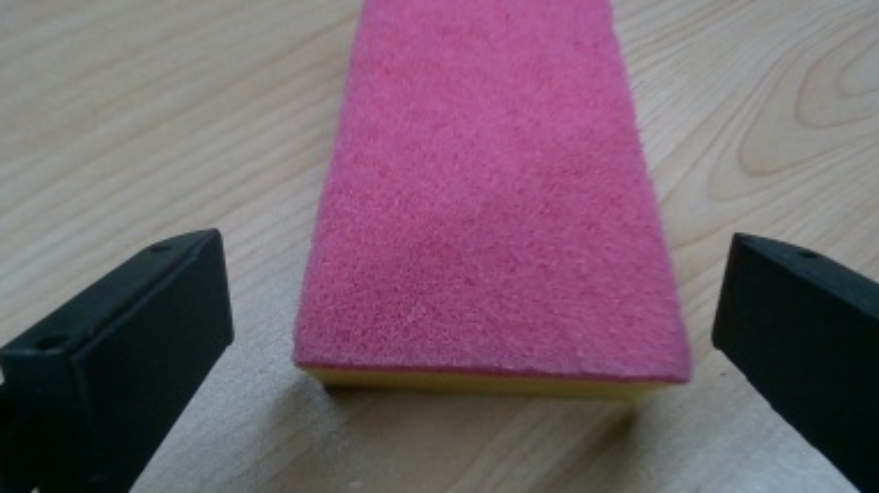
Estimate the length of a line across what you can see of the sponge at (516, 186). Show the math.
Physical span ≈ 6.9 cm
Opposite edges: (328, 180), (652, 192)
Span in the image = √((652 - 328)² + (192 - 180)²) = 324 px
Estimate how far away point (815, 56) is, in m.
0.166
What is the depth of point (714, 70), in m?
0.163
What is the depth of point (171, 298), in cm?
7.1
